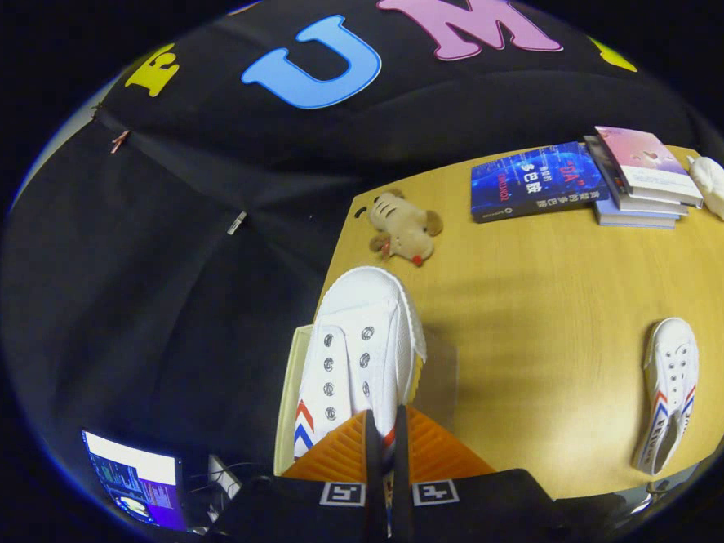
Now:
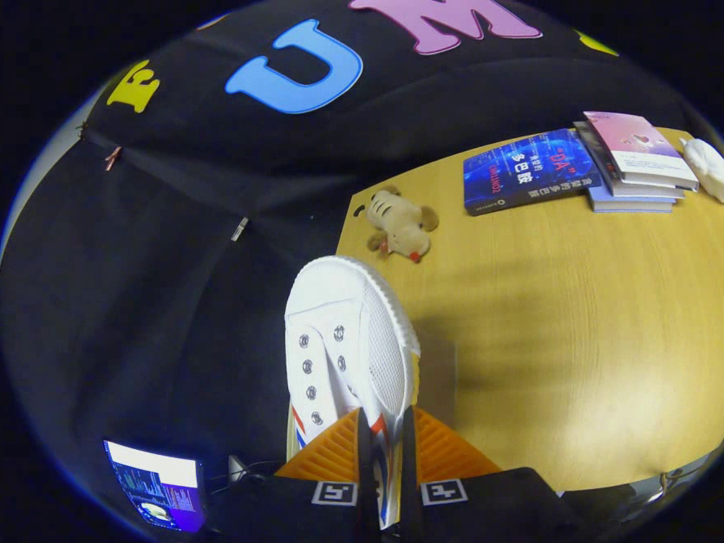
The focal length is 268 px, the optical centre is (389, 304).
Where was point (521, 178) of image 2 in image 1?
[529, 188]
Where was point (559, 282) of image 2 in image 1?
[562, 291]
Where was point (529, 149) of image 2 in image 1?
[539, 160]
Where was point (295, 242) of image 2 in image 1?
[291, 240]
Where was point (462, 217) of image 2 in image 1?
[467, 223]
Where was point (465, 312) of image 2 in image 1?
[467, 317]
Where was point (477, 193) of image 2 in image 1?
[485, 200]
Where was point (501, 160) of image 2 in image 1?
[510, 169]
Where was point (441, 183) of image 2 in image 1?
[448, 188]
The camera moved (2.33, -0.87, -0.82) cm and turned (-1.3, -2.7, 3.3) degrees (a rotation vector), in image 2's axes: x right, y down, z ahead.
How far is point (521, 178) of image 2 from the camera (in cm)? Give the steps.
Same point in image 1: (529, 188)
Lens distortion: too large to triangulate
Depth ≈ 38.4 cm
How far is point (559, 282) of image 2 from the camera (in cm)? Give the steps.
Same point in image 1: (562, 291)
Lens distortion: too large to triangulate
Depth ≈ 34.3 cm
